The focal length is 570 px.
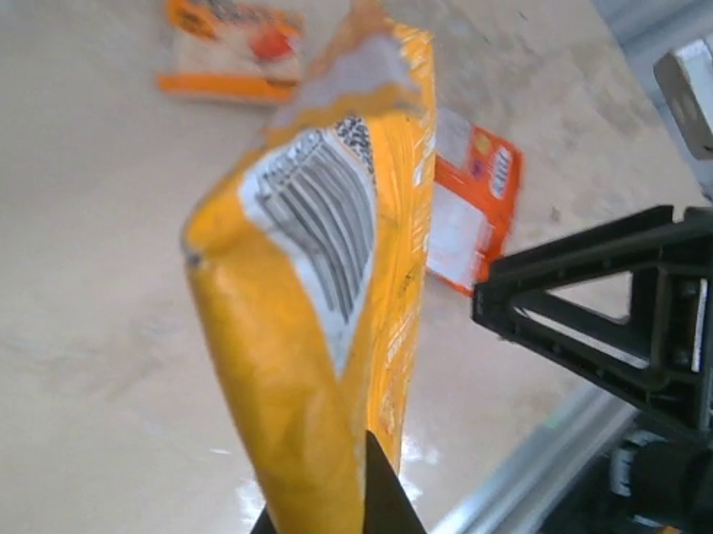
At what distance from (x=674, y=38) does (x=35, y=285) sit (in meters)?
0.608

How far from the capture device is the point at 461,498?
0.413 m

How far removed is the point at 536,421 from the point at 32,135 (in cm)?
41.0

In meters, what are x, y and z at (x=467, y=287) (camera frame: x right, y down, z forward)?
(0.080, 0.015, 0.417)

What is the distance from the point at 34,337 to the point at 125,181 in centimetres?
10.8

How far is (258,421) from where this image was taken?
0.064 metres

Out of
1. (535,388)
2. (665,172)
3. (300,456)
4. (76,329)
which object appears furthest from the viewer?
(665,172)

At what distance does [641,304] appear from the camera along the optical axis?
197mm

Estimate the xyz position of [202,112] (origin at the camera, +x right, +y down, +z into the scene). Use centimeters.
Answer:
(-10.4, -10.4, 37.4)

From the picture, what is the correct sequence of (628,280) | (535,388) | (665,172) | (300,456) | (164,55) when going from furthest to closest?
(665,172) > (628,280) > (535,388) > (164,55) > (300,456)

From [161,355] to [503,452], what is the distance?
0.860ft

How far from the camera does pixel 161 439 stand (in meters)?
0.338

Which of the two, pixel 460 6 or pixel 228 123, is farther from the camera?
pixel 460 6

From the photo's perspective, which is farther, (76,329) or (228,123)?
(228,123)

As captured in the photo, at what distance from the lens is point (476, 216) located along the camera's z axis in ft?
1.382

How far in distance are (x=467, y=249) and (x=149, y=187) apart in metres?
0.224

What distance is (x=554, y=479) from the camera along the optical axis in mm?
451

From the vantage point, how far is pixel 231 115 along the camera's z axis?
382mm

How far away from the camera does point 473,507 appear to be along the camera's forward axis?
41.8 cm

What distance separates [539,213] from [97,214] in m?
0.340

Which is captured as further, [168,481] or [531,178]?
[531,178]

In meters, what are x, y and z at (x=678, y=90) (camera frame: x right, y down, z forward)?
(0.112, -0.062, 0.200)

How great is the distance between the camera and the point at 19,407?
31.0cm
